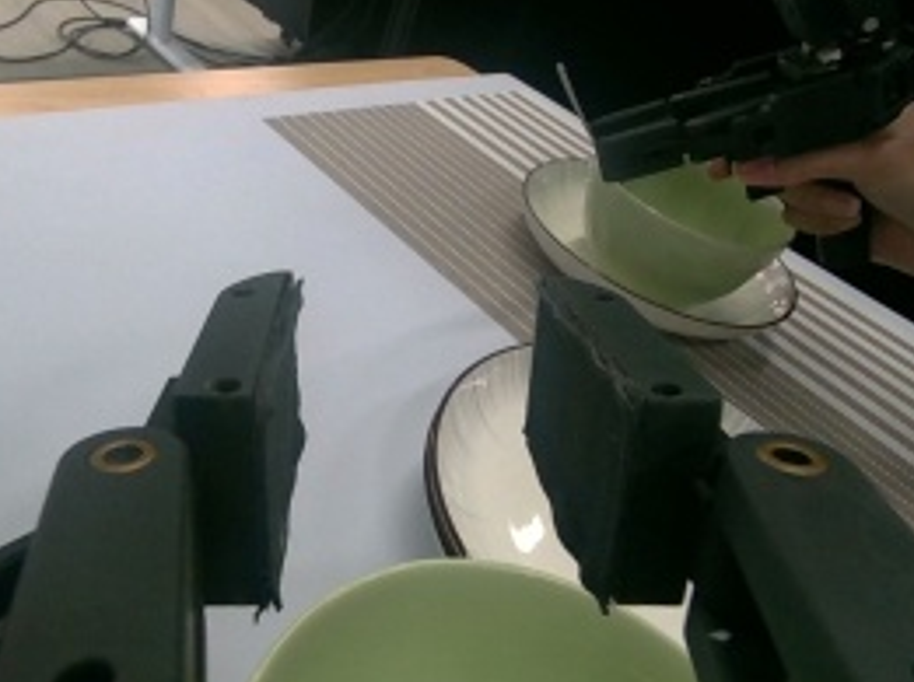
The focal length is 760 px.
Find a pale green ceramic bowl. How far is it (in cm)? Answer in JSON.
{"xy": [684, 236], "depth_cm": 40.0}
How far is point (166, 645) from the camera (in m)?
0.05
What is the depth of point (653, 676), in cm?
18.0
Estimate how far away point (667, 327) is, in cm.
42.2
